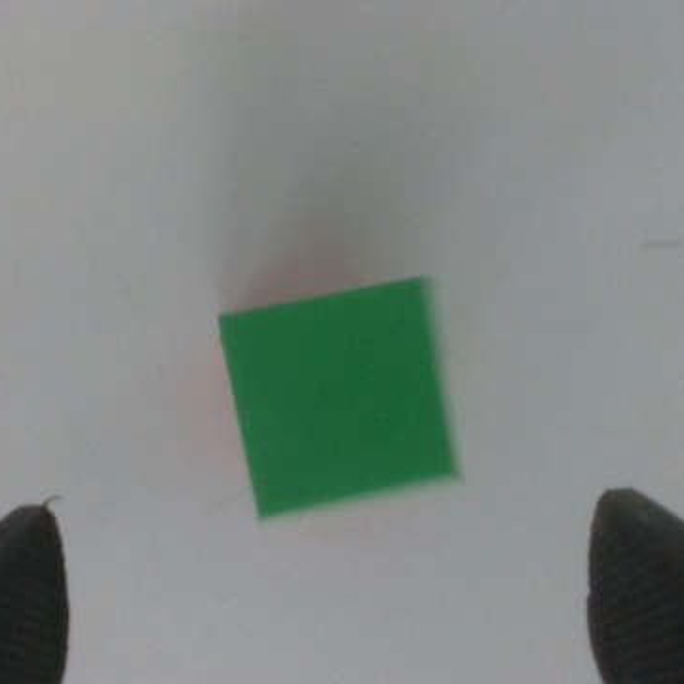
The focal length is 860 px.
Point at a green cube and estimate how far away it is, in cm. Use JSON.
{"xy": [333, 352], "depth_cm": 19.8}
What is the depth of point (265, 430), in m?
0.198
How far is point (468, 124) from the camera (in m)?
0.300
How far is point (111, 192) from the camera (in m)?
0.295
